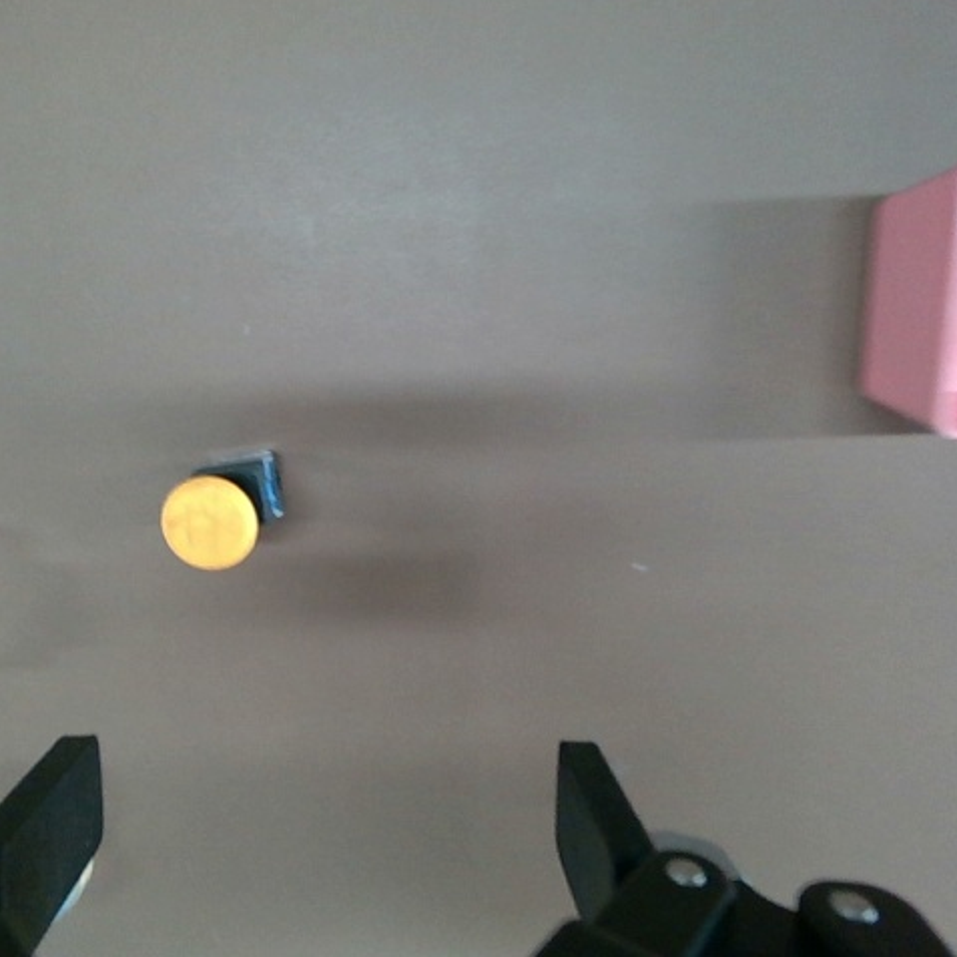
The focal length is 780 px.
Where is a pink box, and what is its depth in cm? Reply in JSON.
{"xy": [953, 295], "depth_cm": 29.7}
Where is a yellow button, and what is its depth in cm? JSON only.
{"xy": [213, 522], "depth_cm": 31.9}
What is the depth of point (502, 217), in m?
0.362
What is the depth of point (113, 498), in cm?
39.7
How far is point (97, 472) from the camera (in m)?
0.394
